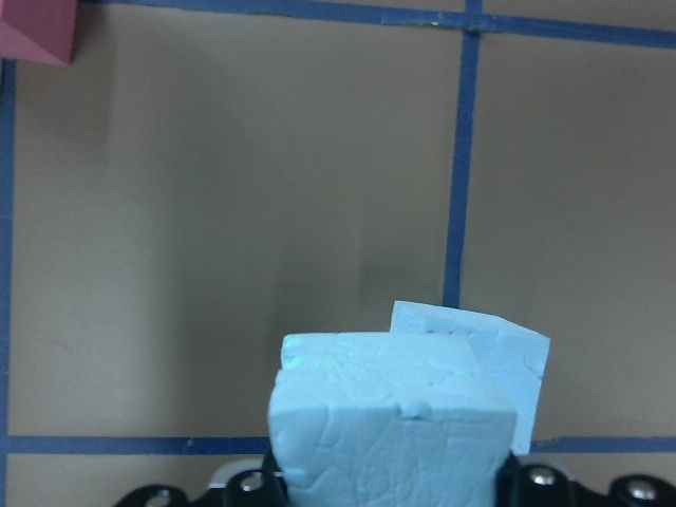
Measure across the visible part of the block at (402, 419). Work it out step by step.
Actual size ≈ 5.8 cm
Edges: (268, 419), (514, 419)
Size in the image = 514 − 268 = 246 px
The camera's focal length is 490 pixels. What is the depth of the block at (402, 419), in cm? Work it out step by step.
Depth = focal length × actual size / size in the image = 490 × 5.8 / 246 = 11.6 cm
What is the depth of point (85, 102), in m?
0.26
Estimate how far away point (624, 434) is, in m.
0.29
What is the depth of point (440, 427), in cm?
11.6
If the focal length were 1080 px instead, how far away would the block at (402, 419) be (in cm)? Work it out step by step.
Depth = focal length × actual size / size in the image = 1080 × 5.8 / 246 = 25.5 cm
